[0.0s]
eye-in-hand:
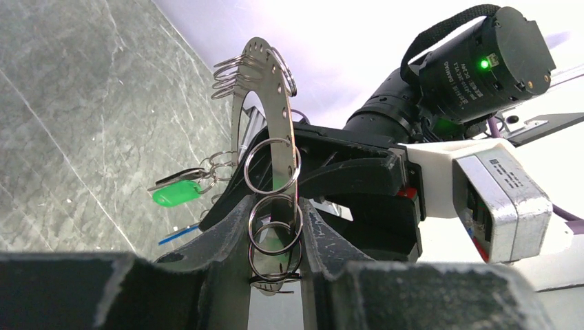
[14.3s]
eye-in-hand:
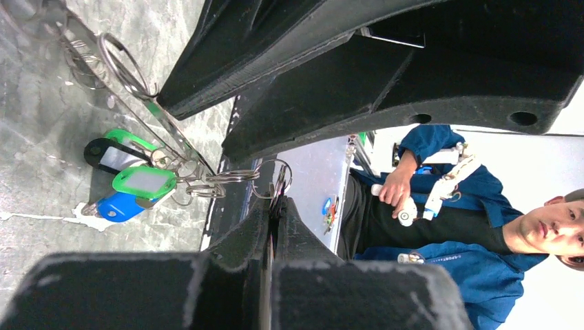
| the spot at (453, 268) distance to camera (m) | 0.955 |
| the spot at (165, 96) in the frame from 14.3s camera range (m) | 0.099 |
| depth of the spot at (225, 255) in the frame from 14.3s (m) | 0.076 |
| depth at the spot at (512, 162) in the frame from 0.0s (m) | 0.141 |
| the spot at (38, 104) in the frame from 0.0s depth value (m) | 0.374 |
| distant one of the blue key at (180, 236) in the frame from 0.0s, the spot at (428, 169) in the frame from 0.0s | blue key at (180, 236) in the frame from 0.0s |
